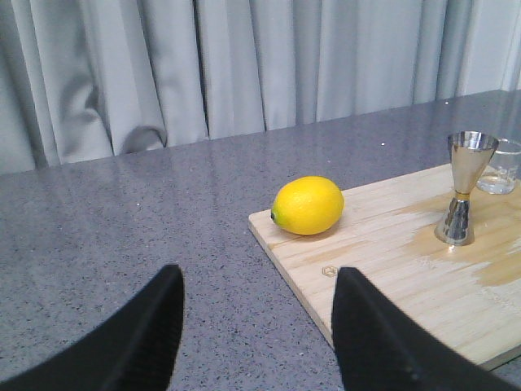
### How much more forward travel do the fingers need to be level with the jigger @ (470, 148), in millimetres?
Still 274 mm.

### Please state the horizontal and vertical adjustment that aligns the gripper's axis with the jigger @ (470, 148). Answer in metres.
It's 0.206 m right and 0.037 m down.

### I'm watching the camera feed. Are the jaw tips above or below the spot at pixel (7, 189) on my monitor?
In the image, the jaw tips are below the spot at pixel (7, 189).

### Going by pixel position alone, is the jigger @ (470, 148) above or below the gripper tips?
In the camera image, the jigger @ (470, 148) is above the gripper tips.

